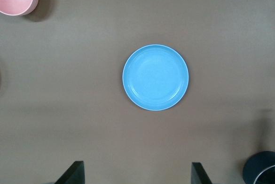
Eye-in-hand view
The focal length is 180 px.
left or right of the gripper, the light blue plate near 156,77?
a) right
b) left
a
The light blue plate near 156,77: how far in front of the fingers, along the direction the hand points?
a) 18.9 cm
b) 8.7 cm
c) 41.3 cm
c
